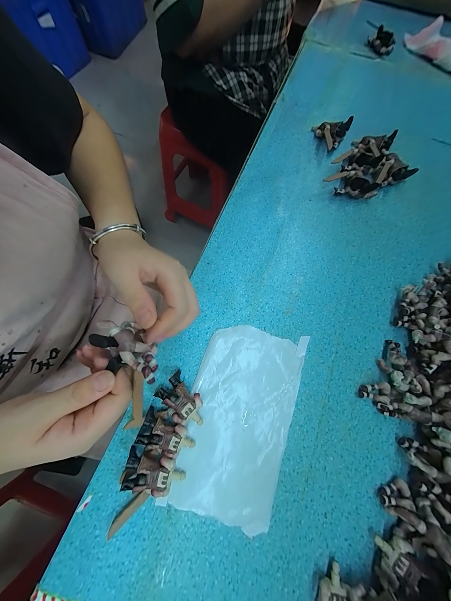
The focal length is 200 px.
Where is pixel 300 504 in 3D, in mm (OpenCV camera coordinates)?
(78, 212, 213)

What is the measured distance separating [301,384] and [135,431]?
0.647 ft

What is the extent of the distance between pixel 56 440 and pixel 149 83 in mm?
2043

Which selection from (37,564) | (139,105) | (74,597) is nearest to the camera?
(74,597)

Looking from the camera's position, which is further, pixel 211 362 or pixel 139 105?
pixel 139 105

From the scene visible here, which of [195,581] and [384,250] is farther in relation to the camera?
[384,250]

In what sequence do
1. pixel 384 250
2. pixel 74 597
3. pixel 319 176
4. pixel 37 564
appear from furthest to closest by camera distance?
pixel 37 564 → pixel 319 176 → pixel 384 250 → pixel 74 597

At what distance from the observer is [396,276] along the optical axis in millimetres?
296

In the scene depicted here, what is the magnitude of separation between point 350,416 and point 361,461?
0.04 m

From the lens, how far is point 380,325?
0.898 feet

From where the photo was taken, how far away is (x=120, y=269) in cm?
17.5

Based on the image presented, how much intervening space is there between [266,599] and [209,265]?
0.35 m

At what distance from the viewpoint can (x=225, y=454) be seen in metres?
0.22

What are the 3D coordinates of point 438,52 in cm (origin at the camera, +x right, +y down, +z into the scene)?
(45.5, -52.9, 43.8)

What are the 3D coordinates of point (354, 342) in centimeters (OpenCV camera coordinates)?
(16.8, 5.4, 26.6)

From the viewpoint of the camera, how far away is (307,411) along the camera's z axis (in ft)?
0.79

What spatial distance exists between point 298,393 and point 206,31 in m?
0.71

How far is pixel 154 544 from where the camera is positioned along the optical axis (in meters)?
0.20

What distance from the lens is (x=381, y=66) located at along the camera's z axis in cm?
43.9

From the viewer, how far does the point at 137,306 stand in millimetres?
169

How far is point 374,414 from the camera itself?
240mm

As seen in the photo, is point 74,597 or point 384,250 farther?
point 384,250

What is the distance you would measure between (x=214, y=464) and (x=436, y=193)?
0.53 m
